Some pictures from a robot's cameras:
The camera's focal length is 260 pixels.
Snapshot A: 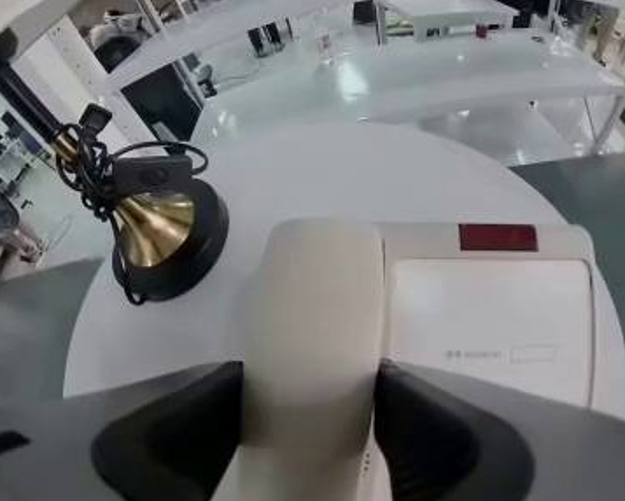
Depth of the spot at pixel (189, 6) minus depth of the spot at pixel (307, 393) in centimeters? 350.6
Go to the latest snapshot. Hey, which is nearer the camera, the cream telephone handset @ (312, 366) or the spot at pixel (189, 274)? cream telephone handset @ (312, 366)
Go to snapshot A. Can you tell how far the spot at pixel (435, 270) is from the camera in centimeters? 11.4
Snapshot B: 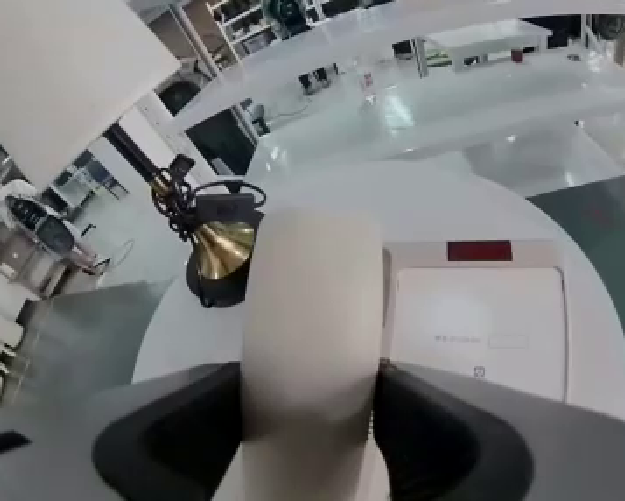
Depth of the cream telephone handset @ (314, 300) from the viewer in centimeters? 9.3
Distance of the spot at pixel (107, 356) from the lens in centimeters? 138.7
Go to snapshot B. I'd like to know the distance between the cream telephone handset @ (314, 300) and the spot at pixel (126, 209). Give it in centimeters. 464.7
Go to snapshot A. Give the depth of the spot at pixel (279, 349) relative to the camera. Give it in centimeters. 9.2
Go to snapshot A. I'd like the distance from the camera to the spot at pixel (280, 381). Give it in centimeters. 8.8
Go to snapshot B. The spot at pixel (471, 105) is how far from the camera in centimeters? 82.1
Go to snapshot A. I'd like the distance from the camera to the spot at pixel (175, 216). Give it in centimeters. 20.3
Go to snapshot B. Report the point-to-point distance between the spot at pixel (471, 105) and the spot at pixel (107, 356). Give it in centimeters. 235.0
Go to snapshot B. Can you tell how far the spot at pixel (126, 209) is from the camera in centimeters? 362.4
